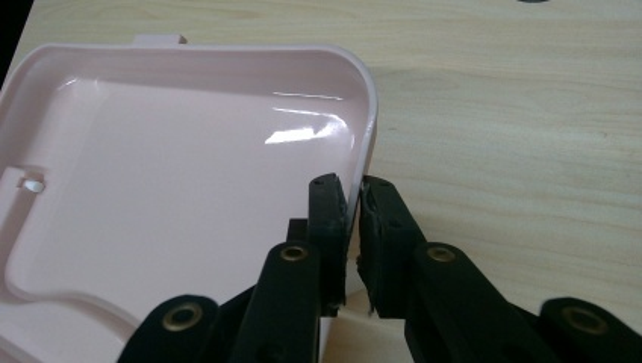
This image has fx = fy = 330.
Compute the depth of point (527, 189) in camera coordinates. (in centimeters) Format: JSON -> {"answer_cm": 18.6}
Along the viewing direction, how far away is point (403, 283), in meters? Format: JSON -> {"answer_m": 0.075}
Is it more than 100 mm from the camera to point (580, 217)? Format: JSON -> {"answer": true}
